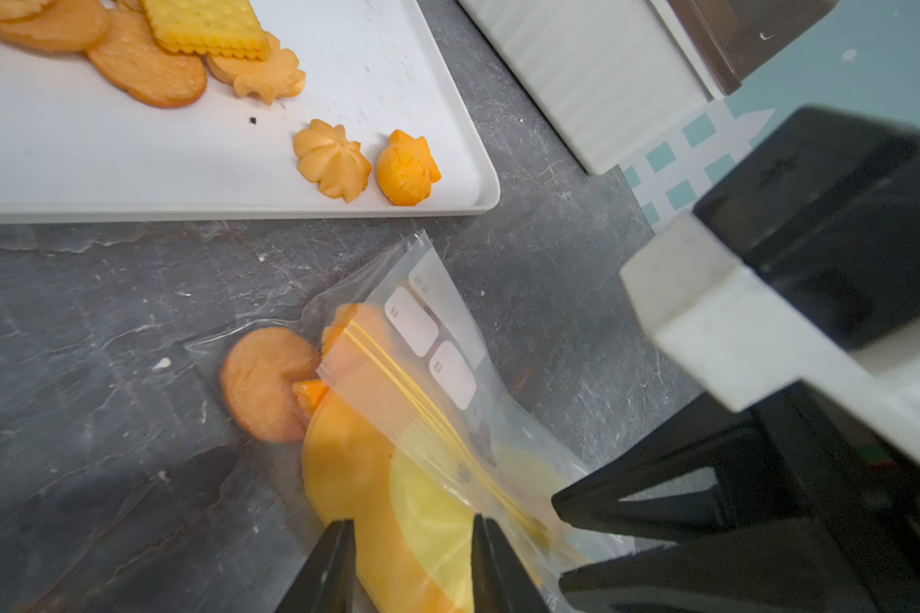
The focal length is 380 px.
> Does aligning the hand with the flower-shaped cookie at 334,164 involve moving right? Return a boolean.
False
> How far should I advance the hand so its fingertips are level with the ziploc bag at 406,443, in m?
0.045m
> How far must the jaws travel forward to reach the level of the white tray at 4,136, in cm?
7.4cm
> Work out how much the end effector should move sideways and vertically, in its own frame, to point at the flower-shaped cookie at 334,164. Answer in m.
0.038m left and 0.070m up
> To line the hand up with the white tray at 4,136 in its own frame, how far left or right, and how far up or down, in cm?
13.2cm left and 8.4cm up
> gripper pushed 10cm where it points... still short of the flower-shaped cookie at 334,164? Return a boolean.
True
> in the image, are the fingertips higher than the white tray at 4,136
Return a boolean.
False
